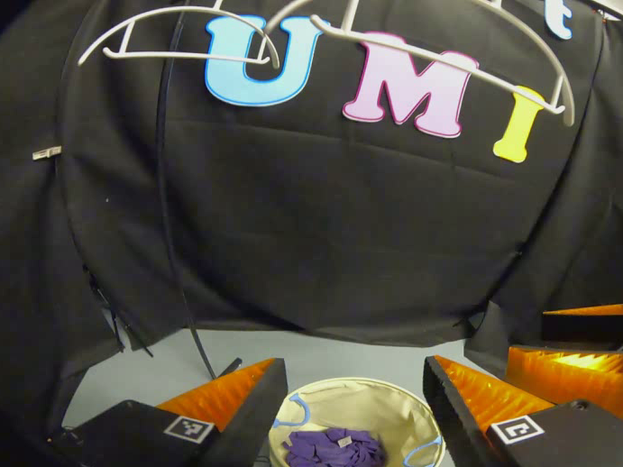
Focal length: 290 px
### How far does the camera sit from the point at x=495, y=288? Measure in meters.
0.83 m

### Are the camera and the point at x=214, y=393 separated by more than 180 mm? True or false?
false

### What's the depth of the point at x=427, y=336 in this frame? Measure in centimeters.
95 cm

